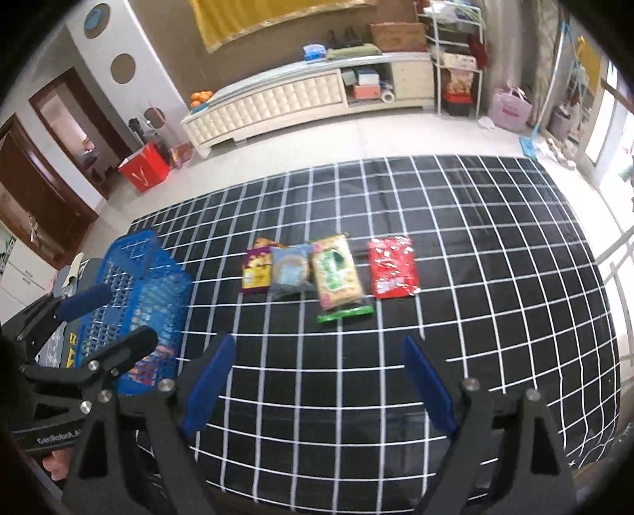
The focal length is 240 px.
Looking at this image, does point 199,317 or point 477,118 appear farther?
point 477,118

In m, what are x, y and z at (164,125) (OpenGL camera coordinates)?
(-1.323, 1.237, -1.515)

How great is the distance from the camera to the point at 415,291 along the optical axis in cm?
27.8

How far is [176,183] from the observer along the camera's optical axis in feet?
4.93

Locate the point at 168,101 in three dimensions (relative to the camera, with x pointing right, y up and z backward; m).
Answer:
(-1.207, 1.361, -1.336)

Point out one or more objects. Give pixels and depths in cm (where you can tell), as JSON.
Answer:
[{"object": "green cracker packet", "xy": [337, 277], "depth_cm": 30.2}, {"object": "blue plastic basket", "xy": [134, 269]}, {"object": "white grid", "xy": [475, 277], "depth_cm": 26.5}, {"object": "clear bluish packet", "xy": [291, 269]}, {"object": "purple packet", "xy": [255, 271], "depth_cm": 34.1}, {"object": "red packet", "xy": [392, 267], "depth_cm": 29.6}]

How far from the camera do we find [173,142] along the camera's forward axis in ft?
5.49

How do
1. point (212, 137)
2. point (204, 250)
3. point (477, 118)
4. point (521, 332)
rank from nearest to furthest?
1. point (521, 332)
2. point (204, 250)
3. point (477, 118)
4. point (212, 137)

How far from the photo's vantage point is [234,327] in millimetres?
319

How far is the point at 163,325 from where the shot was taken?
12.13 inches

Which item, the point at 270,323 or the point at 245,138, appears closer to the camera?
the point at 270,323

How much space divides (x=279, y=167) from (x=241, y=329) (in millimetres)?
1120

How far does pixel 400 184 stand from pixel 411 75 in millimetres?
1252

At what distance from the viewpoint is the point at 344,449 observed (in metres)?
0.21

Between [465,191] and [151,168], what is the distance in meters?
2.06

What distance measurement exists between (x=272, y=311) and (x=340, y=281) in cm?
9.9

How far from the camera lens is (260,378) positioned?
0.27 m

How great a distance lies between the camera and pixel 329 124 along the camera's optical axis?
136.9cm
